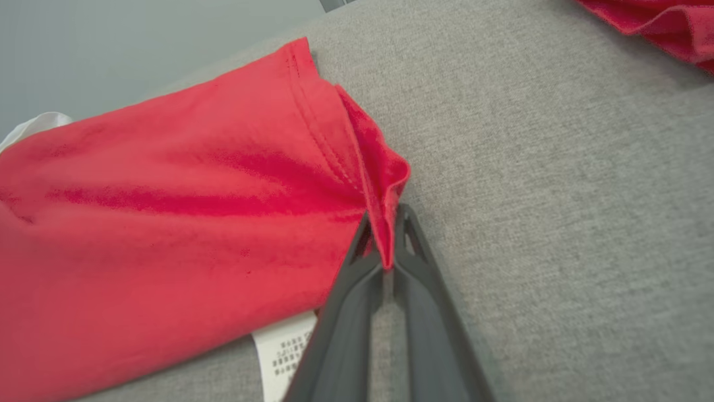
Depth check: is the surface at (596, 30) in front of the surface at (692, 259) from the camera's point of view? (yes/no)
No.

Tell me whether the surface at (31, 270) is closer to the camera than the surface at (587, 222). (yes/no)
No.

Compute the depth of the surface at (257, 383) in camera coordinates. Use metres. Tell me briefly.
0.115 metres from the camera.

